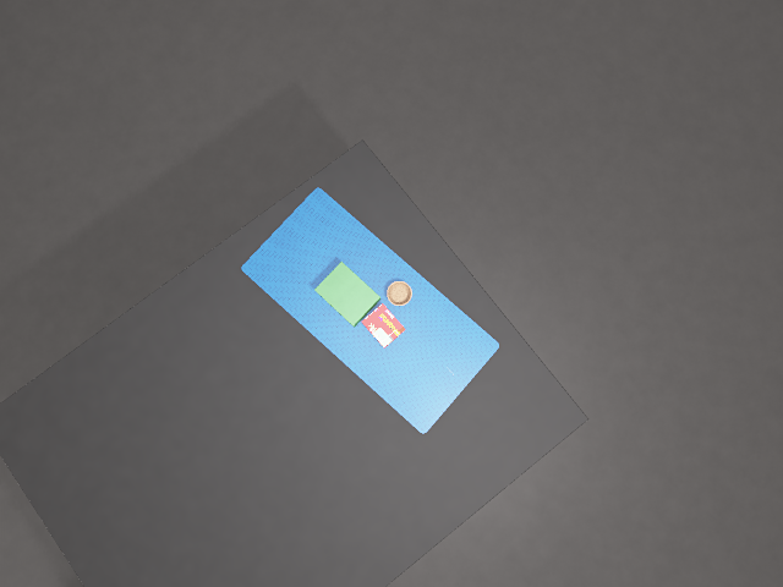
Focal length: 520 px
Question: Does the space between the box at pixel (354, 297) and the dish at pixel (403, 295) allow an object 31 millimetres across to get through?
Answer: No.

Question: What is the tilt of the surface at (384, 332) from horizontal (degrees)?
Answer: 0

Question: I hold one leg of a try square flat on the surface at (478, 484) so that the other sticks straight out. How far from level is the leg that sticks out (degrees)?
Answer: 90

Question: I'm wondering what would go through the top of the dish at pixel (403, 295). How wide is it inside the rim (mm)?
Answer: 50

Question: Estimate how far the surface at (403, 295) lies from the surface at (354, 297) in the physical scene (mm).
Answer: 112

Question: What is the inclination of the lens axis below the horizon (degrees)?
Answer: 82

